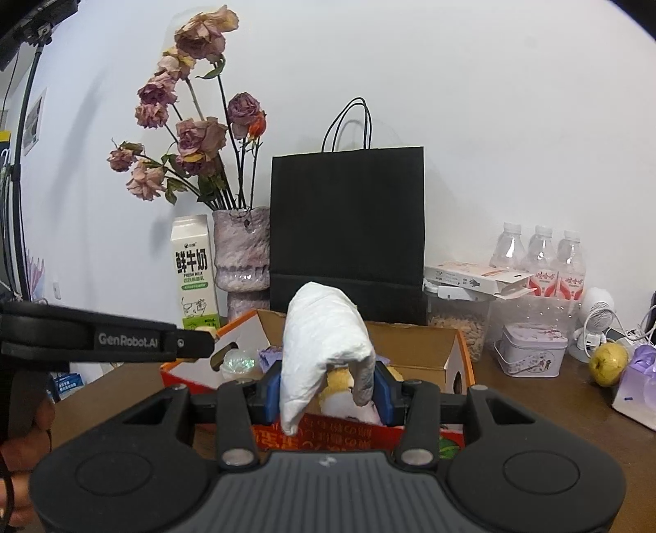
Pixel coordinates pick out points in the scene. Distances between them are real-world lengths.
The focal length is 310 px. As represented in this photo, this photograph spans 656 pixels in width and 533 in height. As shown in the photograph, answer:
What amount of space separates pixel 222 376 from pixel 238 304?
0.604 ft

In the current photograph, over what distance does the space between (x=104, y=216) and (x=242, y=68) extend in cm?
66.4

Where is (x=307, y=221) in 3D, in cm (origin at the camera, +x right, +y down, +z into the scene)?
(-3.3, -11.7, 46.6)

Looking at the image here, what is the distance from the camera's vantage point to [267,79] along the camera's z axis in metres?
0.52

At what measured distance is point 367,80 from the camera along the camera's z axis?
0.46 meters

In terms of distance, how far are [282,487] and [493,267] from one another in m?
0.49

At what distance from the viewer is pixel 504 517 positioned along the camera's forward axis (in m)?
0.04

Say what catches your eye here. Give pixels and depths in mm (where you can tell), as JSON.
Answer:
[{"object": "floral tin", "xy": [531, 349], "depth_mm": 371}, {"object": "yellow pear", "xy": [609, 363]}]

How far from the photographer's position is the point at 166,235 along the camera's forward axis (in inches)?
27.99

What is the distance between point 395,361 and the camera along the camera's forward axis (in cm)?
44.2

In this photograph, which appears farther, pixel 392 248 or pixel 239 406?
pixel 392 248

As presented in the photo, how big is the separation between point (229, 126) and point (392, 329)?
38.7cm

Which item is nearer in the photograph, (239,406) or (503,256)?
(239,406)

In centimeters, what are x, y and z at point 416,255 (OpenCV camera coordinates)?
(12.2, -5.7, 41.1)

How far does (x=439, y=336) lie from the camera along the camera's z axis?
411 mm

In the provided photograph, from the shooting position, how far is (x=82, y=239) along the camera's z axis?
873 millimetres

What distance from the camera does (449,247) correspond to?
0.51 metres

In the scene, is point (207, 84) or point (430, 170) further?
point (207, 84)
